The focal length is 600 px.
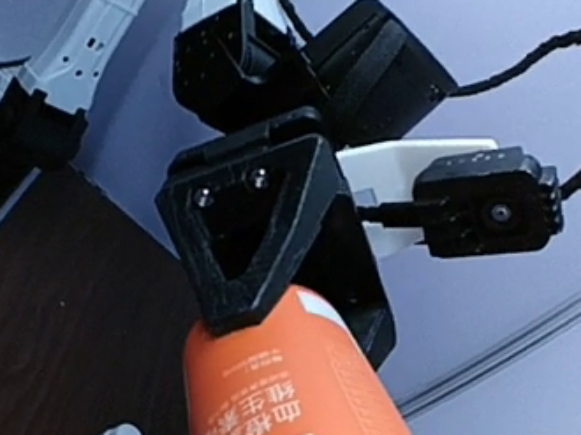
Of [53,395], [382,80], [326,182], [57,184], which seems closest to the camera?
[326,182]

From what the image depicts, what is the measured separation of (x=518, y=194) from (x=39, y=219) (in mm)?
558

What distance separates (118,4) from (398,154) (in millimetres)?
349

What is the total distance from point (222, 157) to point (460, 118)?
59.3cm

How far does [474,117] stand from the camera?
746 millimetres

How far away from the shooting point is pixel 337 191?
0.203 m

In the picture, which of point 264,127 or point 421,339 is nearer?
point 264,127

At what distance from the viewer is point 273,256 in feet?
0.548

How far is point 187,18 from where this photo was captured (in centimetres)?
35.8

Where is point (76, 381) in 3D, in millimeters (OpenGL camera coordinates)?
(-205, -158, -537)

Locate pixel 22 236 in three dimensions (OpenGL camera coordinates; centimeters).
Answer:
(-28.5, -2.0, -59.2)

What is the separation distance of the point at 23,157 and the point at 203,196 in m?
0.376

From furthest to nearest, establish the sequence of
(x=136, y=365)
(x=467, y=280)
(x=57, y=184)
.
(x=467, y=280) → (x=57, y=184) → (x=136, y=365)

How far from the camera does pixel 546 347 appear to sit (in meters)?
0.911

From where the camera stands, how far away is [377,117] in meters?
0.287

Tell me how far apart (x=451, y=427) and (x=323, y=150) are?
0.865 m

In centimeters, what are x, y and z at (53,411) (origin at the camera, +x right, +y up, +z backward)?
(-21.4, -17.6, -49.4)

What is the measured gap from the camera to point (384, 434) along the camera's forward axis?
4.45 inches

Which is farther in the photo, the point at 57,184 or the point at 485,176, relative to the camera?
the point at 57,184

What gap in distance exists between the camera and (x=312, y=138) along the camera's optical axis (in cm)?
20.1

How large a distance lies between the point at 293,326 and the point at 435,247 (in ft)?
0.313

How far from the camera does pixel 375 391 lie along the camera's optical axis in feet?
0.431

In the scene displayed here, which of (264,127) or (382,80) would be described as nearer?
(264,127)
